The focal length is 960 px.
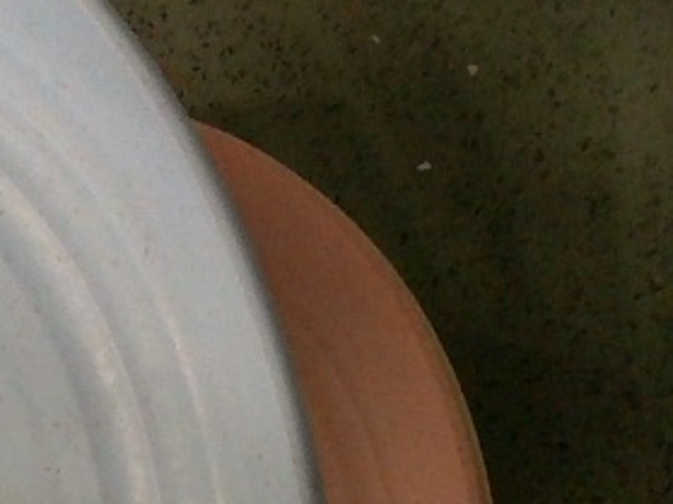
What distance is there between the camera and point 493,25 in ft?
0.754

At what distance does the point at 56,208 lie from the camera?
0.406ft

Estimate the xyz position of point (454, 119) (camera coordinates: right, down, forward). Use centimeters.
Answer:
(2.6, -2.9, 22.5)

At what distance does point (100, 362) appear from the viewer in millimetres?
121

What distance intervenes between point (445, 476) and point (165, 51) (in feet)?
0.473

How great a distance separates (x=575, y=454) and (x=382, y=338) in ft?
0.149

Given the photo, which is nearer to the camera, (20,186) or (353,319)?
(20,186)

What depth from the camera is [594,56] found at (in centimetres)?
21.9

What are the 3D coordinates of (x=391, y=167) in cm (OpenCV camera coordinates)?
(1.2, -1.9, 22.6)

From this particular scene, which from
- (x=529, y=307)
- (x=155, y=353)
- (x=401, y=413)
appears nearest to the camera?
(x=155, y=353)

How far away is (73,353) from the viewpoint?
0.123 metres

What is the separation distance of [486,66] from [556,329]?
6.4 centimetres

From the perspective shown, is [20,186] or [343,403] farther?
[343,403]

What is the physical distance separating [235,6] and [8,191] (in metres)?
0.143

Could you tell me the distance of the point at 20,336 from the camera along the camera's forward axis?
12.5 centimetres

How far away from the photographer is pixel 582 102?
21.6cm

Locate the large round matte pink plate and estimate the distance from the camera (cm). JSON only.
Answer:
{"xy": [408, 430], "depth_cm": 17.8}

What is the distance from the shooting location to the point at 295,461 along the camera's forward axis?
0.089 m
